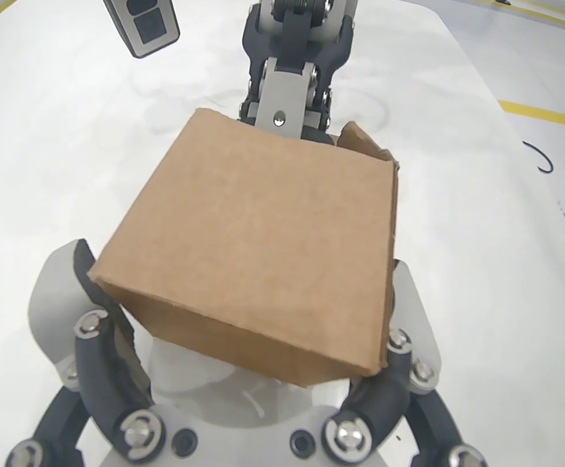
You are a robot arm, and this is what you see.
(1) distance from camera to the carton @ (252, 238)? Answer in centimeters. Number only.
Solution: 8.4
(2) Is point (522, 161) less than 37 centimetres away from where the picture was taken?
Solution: yes
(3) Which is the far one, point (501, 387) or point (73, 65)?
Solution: point (73, 65)
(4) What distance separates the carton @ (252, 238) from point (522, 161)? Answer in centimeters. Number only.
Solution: 31.1
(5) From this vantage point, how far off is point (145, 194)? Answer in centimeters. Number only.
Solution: 8.6
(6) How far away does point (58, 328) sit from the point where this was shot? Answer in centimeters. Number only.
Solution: 7.4
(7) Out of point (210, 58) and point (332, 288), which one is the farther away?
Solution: point (210, 58)
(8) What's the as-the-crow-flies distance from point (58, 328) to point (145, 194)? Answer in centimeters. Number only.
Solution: 5.0
